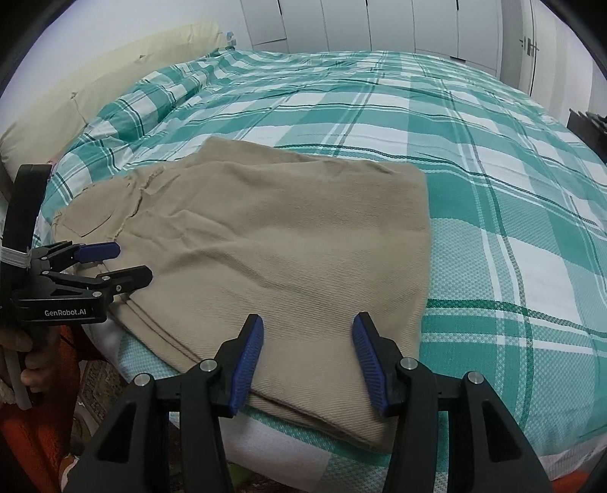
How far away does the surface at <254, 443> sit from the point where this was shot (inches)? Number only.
3.6
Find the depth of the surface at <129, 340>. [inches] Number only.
5.2
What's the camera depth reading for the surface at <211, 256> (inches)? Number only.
6.3
